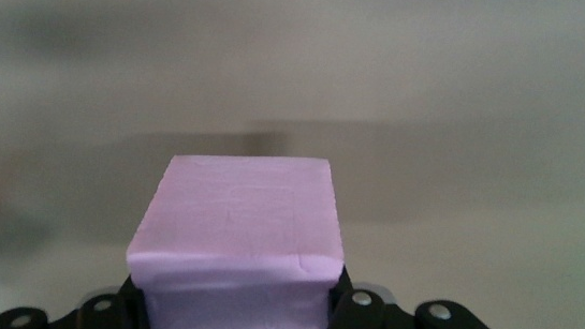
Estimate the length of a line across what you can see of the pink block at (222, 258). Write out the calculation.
True span ≈ 5.9 cm
Opposite edges: (128, 259), (342, 258)
Apparent span = √((342 − 128)² + (259 − 258)²) = 214 px
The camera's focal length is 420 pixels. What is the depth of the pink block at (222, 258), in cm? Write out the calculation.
Depth = focal length × true span ÷ apparent span = 420 × 5.9 ÷ 214 = 11.6 cm
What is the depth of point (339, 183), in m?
0.235
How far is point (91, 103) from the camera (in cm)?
21.3
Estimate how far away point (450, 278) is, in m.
0.265
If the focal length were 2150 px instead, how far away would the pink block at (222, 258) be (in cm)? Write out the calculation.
Depth = focal length × true span ÷ apparent span = 2150 × 5.9 ÷ 214 = 59.3 cm
